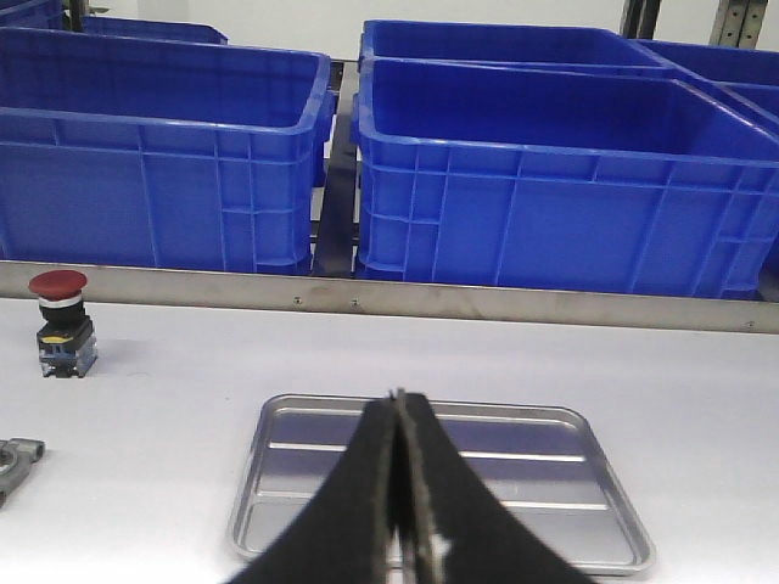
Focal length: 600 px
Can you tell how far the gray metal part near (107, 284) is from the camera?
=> ~57.8 centimeters.
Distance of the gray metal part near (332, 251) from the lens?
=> ~62.8 centimeters.
